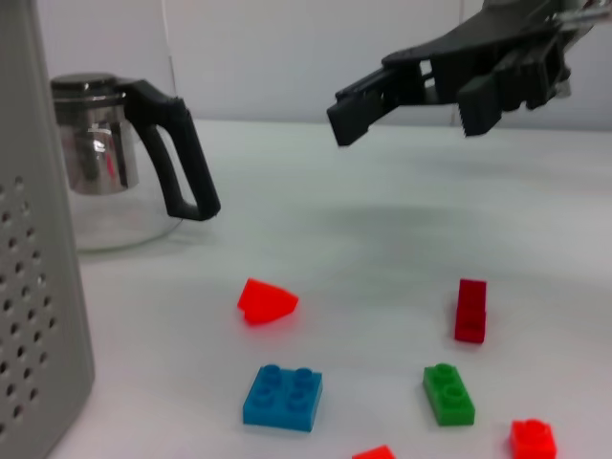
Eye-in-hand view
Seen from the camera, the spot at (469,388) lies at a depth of 286 millimeters.
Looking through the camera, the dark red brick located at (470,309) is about 332 millimeters away.
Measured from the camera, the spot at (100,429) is 269 millimeters away.
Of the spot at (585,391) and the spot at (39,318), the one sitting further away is the spot at (585,391).
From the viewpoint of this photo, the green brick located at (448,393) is 268 millimeters away.
